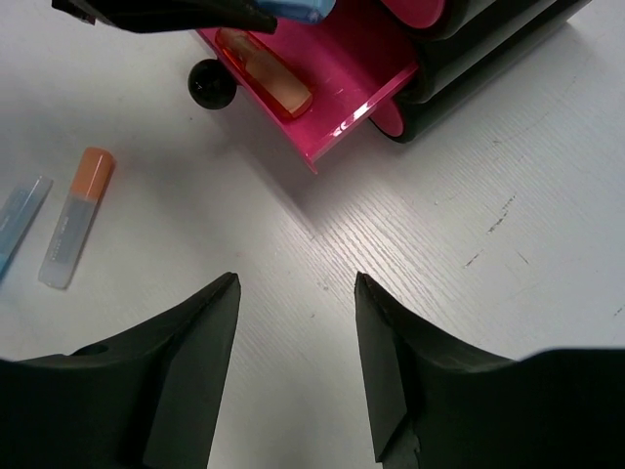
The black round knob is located 15.9 cm from the end effector's fingertips.
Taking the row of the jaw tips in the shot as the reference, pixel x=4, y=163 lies above it.
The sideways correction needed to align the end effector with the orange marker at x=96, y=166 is 17.4 cm to the left.
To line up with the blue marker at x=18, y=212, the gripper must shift left.
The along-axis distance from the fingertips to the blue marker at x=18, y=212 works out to 13.4 cm.
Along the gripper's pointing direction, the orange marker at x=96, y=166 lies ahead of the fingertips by 16.3 cm.
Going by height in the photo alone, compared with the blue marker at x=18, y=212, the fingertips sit lower.
